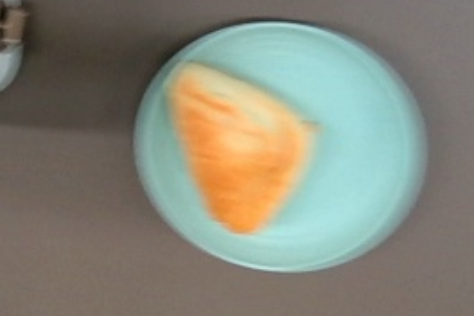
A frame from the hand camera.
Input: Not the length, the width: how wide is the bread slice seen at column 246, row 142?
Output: 0.112 m
